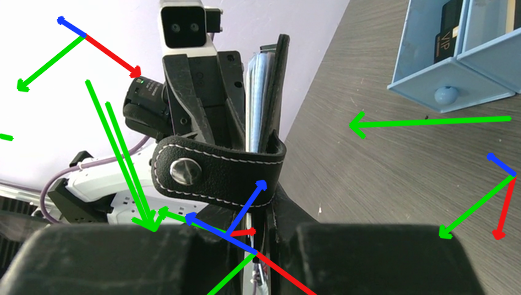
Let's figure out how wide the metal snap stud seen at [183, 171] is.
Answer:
1.0 cm
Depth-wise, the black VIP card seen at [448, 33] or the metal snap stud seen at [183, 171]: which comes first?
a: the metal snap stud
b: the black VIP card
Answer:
a: the metal snap stud
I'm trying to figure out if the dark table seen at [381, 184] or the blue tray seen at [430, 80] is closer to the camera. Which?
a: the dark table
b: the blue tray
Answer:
b: the blue tray
